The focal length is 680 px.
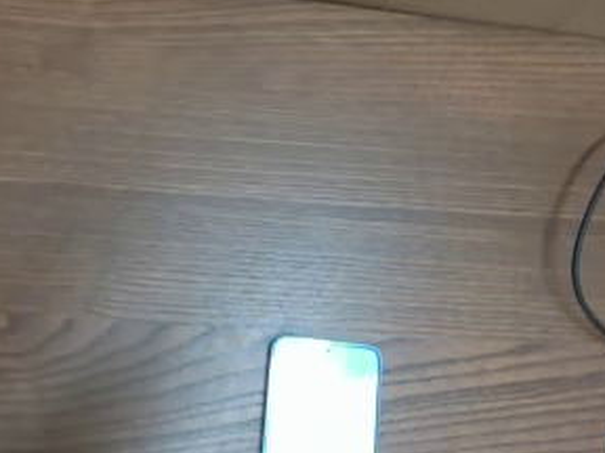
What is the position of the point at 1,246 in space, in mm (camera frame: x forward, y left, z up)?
(435, 198, -13)

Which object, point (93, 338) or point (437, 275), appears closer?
point (93, 338)

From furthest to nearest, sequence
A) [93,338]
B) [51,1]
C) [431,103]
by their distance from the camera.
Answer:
[431,103], [51,1], [93,338]

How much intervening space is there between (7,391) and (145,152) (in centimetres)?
18.1

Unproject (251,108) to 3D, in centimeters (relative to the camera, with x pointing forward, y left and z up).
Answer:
(49.9, 3.9, 8.8)

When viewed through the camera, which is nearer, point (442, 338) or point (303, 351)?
point (303, 351)

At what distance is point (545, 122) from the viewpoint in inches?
21.98

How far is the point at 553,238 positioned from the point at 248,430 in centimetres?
27.2

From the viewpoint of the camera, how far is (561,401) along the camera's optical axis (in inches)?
20.05

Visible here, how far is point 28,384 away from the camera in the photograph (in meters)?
0.422

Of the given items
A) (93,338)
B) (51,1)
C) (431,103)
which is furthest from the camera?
(431,103)

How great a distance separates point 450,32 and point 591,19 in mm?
114

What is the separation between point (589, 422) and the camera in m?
0.511

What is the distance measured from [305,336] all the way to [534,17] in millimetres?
319

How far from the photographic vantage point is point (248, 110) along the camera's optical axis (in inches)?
19.62

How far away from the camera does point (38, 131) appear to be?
1.500ft

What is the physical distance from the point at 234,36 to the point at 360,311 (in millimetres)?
223

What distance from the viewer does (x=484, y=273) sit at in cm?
51.6

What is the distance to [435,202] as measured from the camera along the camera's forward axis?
20.42 inches

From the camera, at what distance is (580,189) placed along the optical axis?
552 mm

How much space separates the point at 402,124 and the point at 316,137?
70mm

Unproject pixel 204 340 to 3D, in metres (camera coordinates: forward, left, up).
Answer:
(0.455, 0.066, -0.076)
